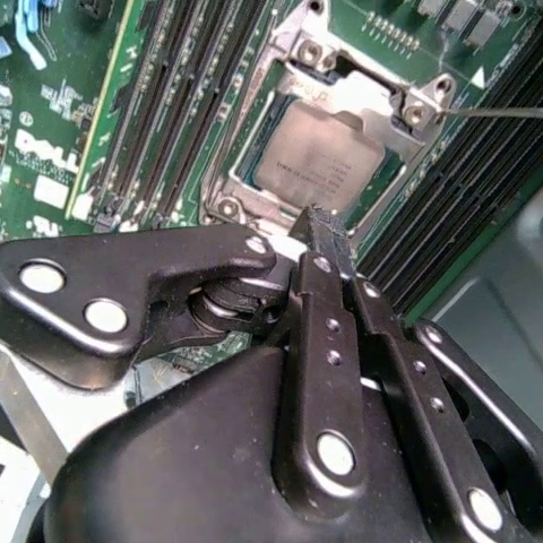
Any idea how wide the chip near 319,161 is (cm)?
4.3
